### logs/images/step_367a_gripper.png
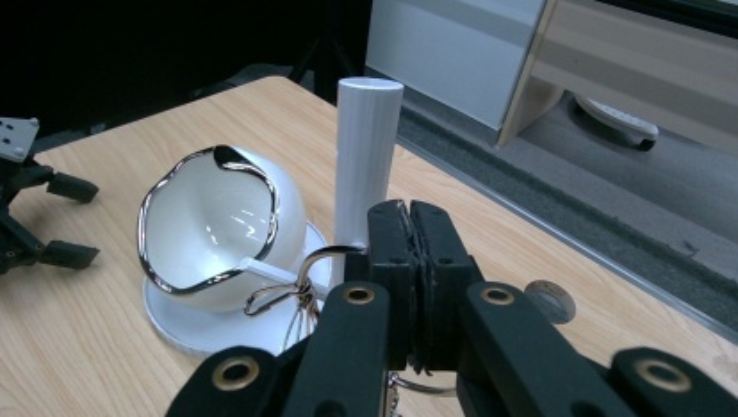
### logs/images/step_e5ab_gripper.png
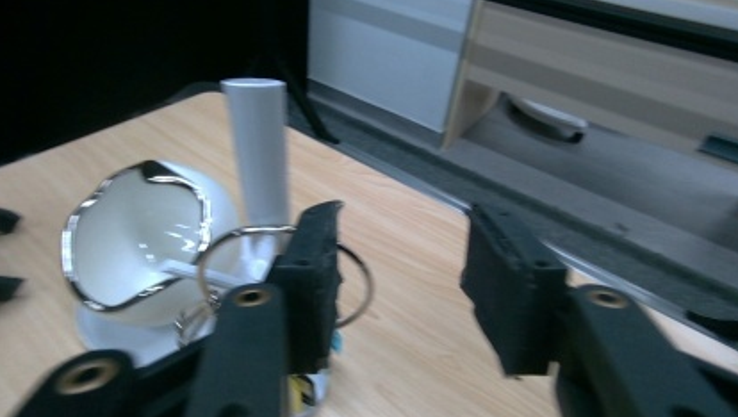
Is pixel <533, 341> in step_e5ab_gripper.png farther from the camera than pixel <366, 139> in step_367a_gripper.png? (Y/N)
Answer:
N
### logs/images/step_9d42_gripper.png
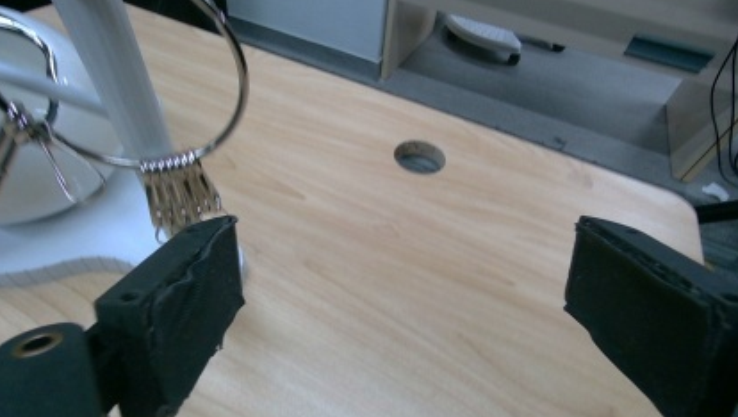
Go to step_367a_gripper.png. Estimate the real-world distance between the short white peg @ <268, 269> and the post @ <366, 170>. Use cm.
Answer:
approx. 8.1 cm
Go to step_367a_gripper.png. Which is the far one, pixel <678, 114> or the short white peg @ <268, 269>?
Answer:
pixel <678, 114>
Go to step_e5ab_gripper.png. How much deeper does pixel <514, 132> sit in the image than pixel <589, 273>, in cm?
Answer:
approx. 60.6 cm
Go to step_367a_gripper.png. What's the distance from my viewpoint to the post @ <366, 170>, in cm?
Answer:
approx. 13.4 cm
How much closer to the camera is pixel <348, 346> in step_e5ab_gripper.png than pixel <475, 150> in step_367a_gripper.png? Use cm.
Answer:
129.3 cm
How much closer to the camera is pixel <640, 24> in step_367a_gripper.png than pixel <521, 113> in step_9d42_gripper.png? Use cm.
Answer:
45.4 cm
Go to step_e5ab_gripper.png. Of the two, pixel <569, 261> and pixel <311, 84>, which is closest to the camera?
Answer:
pixel <569, 261>
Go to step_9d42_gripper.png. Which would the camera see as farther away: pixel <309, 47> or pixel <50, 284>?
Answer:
pixel <309, 47>
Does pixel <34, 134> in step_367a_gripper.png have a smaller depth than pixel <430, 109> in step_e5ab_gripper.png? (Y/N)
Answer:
Y
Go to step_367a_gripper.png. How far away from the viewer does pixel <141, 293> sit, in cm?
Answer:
approx. 35.1 cm
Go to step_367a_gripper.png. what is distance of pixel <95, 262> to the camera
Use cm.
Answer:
approx. 36.9 cm
